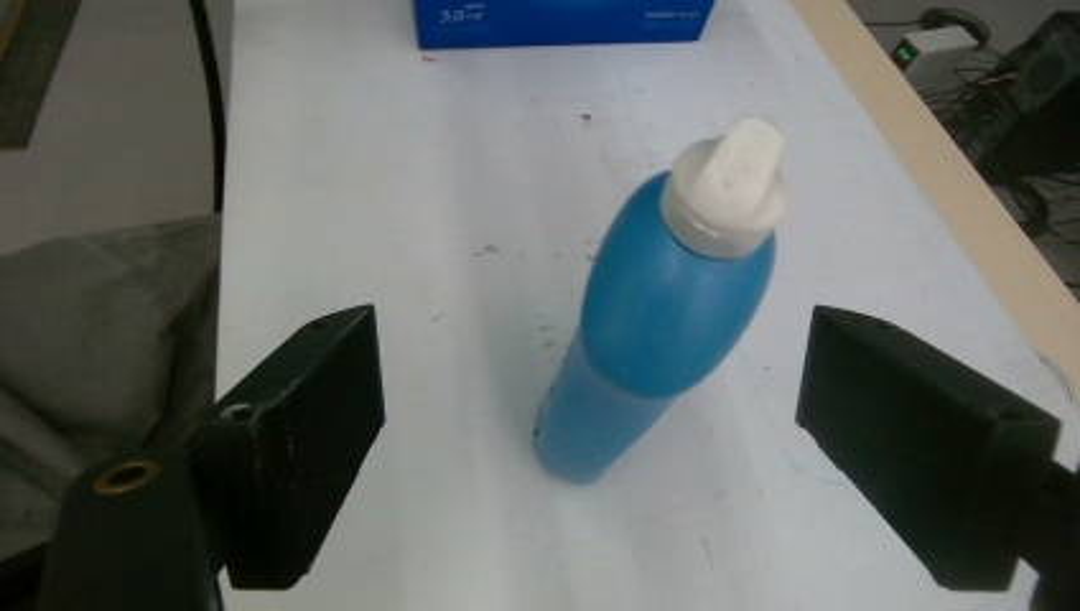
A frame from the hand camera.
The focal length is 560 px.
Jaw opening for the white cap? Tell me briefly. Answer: I'd put it at 31 millimeters.
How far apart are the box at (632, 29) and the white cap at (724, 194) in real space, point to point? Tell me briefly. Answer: I get 382 millimeters.
